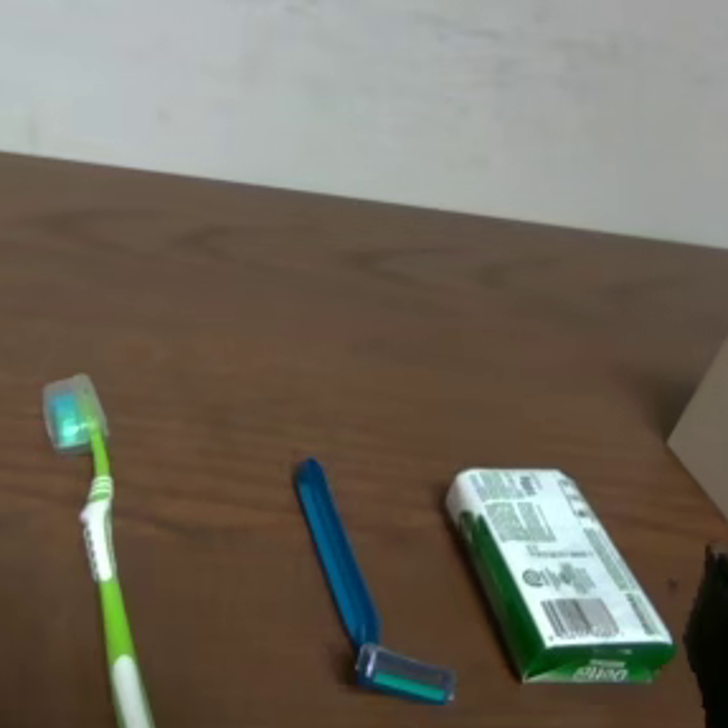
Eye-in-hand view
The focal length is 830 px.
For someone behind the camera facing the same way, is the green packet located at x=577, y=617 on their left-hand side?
no
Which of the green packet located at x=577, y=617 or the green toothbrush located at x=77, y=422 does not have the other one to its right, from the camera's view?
the green packet
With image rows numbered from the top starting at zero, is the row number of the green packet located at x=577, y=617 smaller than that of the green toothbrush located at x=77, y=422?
no
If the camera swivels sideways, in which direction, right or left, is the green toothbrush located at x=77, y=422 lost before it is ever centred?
right
